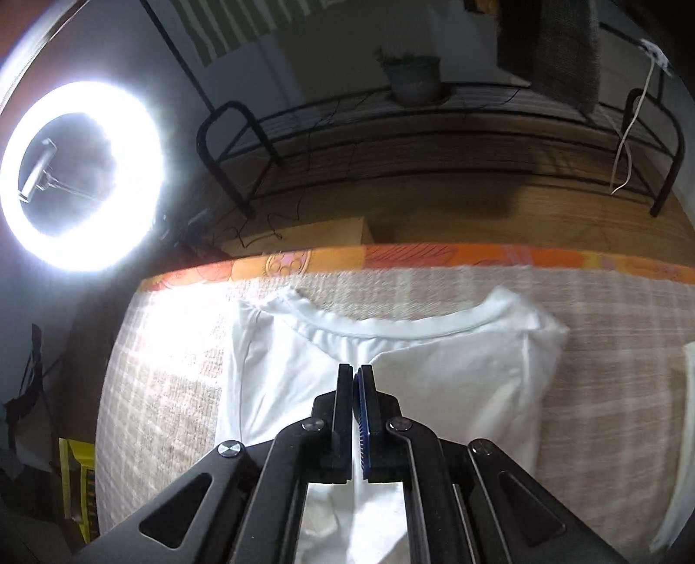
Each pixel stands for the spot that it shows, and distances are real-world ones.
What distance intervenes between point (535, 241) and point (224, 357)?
2.251 ft

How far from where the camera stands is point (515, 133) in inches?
27.33

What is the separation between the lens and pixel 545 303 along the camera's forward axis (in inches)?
6.41

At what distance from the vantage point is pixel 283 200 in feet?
2.839

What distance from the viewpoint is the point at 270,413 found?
0.192 m

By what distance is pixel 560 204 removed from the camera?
0.546m

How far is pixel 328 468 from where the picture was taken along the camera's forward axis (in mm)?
64

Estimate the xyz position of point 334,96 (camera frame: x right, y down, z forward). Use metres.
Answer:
(-0.055, -0.718, 0.746)

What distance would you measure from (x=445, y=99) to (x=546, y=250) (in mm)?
589

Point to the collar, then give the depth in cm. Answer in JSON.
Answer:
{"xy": [391, 329], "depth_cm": 19.3}

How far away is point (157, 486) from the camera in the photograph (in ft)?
0.637

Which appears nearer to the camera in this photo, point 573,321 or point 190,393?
point 573,321

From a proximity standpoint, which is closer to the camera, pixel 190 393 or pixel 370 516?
pixel 370 516

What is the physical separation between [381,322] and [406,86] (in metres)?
0.632

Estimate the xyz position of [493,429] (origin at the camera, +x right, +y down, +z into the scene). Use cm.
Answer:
(8.5, 7.7, 12.8)

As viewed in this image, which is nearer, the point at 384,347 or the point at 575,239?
the point at 384,347

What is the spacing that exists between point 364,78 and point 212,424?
1.160m

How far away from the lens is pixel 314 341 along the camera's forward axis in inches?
8.30
